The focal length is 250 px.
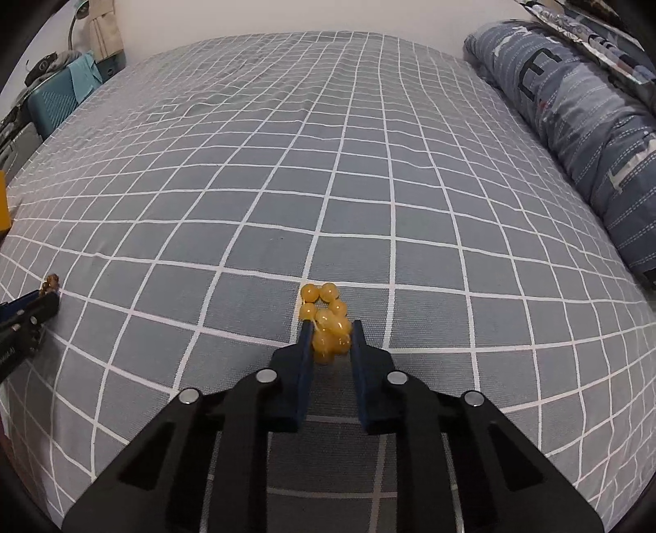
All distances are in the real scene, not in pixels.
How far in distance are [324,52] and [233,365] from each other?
27.76 inches

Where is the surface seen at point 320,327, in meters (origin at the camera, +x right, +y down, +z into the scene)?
(-0.007, 0.028, 0.114)

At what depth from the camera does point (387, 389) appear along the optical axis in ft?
0.24

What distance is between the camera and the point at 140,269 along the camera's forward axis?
12.9 cm

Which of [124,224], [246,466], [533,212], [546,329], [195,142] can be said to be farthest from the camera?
[195,142]

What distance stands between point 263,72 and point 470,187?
473 mm

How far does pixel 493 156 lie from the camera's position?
27.2 centimetres

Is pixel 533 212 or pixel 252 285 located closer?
pixel 252 285

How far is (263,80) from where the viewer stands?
14.52 inches

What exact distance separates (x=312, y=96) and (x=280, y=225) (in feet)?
0.95

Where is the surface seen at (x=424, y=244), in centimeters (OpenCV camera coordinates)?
(6.0, -1.5, 16.0)

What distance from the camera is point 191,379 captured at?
9.8 centimetres

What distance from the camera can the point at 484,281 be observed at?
145mm

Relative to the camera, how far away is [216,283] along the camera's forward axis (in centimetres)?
13.0

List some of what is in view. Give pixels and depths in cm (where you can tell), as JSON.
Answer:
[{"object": "rolled blue quilt", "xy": [574, 115]}, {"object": "grey checked bedsheet", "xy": [328, 184], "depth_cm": 19.1}, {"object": "yellow amber bead bracelet", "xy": [325, 320]}]

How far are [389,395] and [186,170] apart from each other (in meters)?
0.24

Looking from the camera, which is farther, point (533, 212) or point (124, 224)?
point (533, 212)

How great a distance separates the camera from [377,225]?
16.8 centimetres
